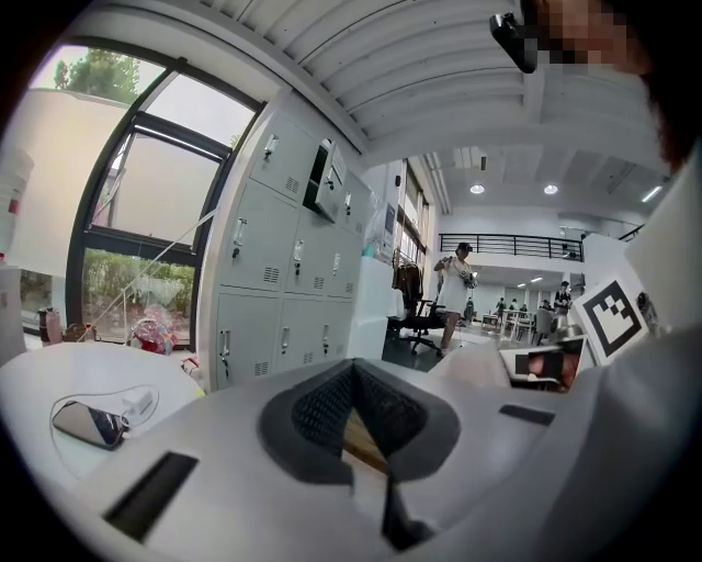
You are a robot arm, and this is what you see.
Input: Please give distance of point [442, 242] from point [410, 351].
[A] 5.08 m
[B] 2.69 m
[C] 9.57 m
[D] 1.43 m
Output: [A] 5.08 m
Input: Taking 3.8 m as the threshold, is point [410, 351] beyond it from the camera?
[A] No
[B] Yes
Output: [A] No
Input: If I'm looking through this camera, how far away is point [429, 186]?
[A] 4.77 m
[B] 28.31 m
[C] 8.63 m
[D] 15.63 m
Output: [A] 4.77 m
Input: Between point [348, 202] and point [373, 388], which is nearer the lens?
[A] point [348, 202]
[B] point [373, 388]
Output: [B] point [373, 388]
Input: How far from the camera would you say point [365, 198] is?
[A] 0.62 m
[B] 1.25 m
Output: [B] 1.25 m
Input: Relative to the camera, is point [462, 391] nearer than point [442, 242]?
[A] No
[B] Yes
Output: [B] Yes
